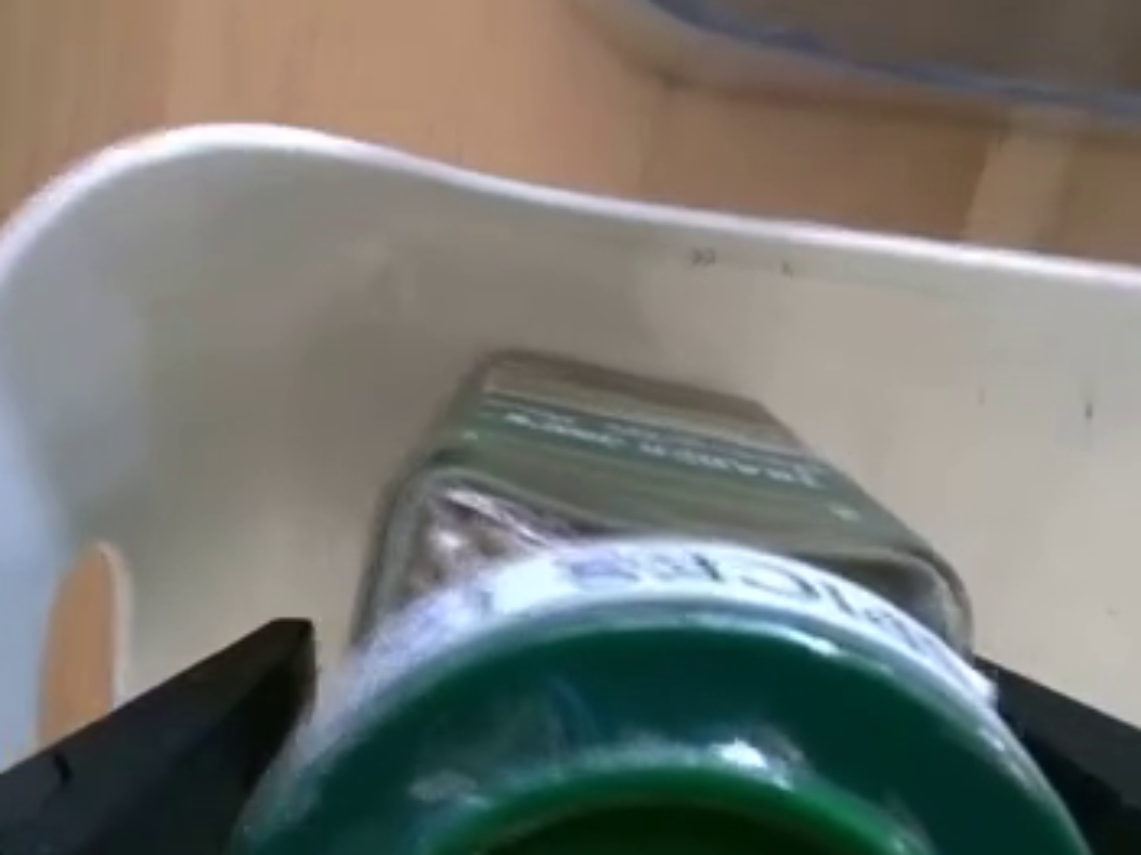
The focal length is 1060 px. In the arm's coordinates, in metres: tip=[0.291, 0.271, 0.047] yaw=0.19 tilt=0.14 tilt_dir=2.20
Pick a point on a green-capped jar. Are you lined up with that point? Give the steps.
Green-capped jar: at (671, 837)
Where the gripper would land: (584, 668)
Gap right in the image: about 0.003 m
Gap up in the image: about 0.012 m (measured parallel to the ground, though from here the point appears below the landing spot)
Image right, in the arm's axes = (cos(yaw), sin(yaw)) = (cos(0.19), sin(0.19)) = (0.982, 0.189)
Image up, in the arm's axes = (-sin(yaw), cos(yaw)) = (-0.189, 0.982)
Move = gap right * image right + gap up * image up = 0.003 * (0.982, 0.189) + 0.012 * (-0.189, 0.982) = (0.001, 0.012) m
Target = tip + move = (0.291, 0.271) + (0.001, 0.012) = (0.292, 0.283) m
Distance to move = sqrt(0.001^2 + 0.012^2) = 0.012 m
Lined up (within 0.02 m)? 0.012 < 0.02, so yes
